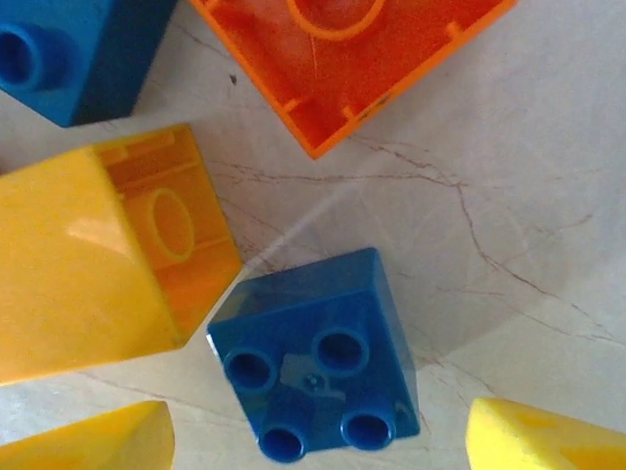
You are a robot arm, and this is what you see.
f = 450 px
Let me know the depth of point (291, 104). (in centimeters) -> 6.2 centimetres
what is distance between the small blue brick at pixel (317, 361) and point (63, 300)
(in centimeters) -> 4.0 centimetres
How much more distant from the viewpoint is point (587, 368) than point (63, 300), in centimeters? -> 2.4 centimetres
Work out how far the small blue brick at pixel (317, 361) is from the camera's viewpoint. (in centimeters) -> 7.2 centimetres
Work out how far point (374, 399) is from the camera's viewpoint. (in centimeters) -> 7.6 centimetres
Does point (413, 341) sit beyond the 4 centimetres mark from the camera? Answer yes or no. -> yes
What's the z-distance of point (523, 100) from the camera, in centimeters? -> 7.7 centimetres
